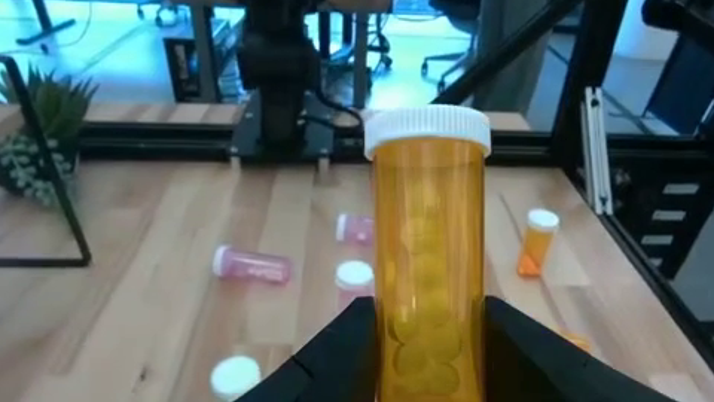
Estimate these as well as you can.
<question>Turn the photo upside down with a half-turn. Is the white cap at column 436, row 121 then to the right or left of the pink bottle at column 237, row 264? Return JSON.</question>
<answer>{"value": "left"}</answer>
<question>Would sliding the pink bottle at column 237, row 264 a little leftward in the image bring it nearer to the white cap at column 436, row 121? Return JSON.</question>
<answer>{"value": "no"}</answer>
